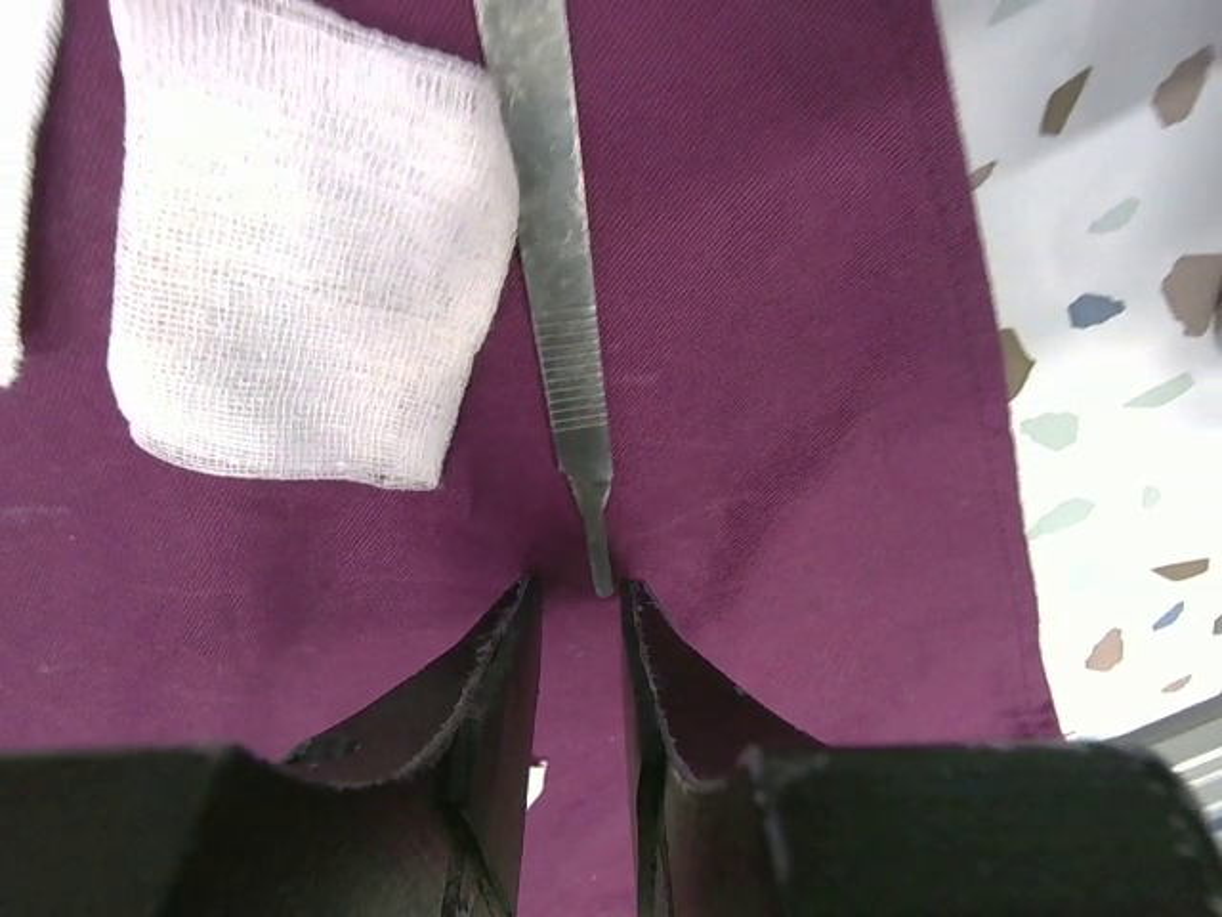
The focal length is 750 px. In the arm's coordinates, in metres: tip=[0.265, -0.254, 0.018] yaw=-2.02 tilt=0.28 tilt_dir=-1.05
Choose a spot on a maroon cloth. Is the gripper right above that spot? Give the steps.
Maroon cloth: pixel (816, 505)
Spot straight below the gripper: (580, 579)
Offset right in the image ≈ 0.048 m
Offset up in the image ≈ 0.012 m
Image right, in the arm's axes = (cos(yaw), sin(yaw)) = (cos(-2.02), sin(-2.02)) = (-0.434, -0.901)
Image up, in the arm's axes = (-sin(yaw), cos(yaw)) = (0.901, -0.434)
Move = offset right × image right + offset up × image up = 0.048 × (-0.434, -0.901) + 0.012 × (0.901, -0.434) = (-0.010, -0.048) m
New position = tip + move = (0.265, -0.254) + (-0.010, -0.048) = (0.255, -0.302) m
Distance to move = √((-0.010)² + (-0.048)²) = 0.049 m
Lined up (within 0.02 m)? 0.049 ≥ 0.02, so no
